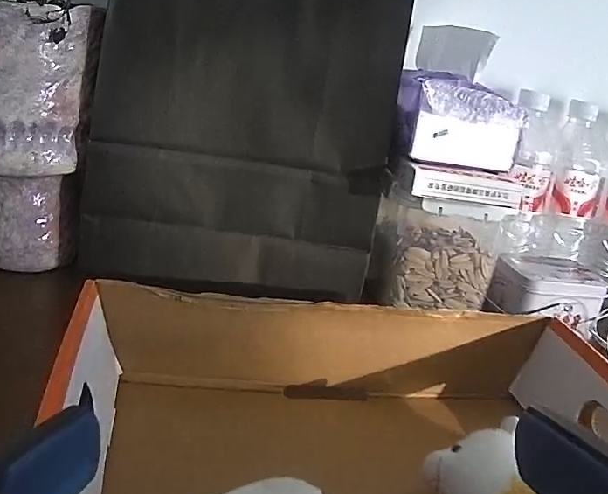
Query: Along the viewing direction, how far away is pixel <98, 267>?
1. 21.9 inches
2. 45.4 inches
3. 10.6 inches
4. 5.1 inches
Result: 1
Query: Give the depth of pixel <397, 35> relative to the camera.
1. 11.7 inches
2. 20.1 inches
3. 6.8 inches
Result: 2
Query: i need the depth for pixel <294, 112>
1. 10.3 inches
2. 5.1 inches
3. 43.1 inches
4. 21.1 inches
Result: 4
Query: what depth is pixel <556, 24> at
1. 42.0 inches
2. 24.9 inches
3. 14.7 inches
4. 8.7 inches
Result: 2
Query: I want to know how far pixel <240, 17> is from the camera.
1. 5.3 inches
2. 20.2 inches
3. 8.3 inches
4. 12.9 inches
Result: 2
